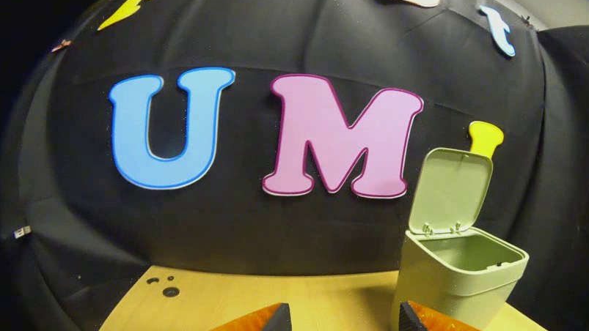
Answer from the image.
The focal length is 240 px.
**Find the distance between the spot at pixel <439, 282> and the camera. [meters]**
Approximately 0.252m

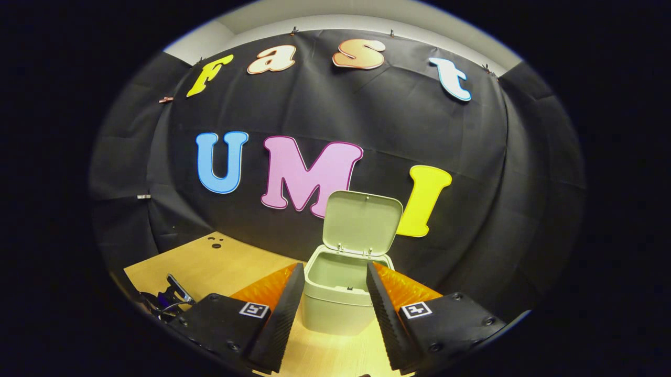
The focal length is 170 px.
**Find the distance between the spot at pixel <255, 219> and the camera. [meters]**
Approximately 0.657m

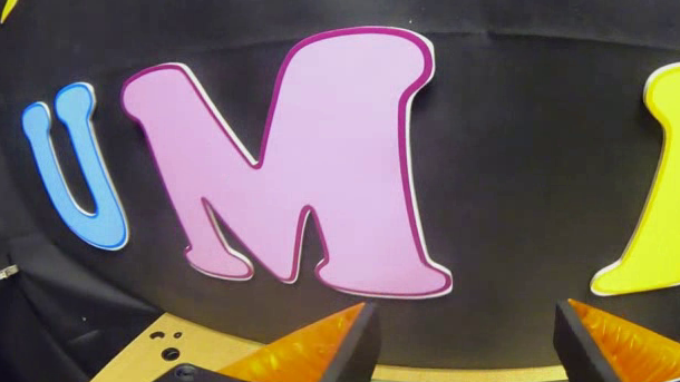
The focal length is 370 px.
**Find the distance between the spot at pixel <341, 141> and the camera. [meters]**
Approximately 0.282m

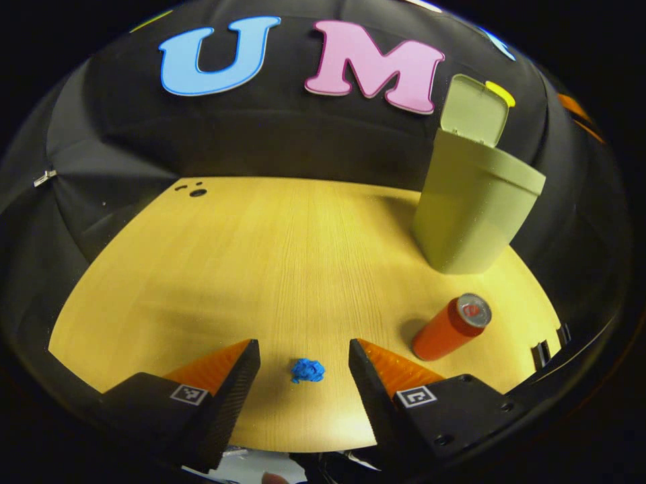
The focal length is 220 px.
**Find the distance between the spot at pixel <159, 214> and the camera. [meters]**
Approximately 0.447m

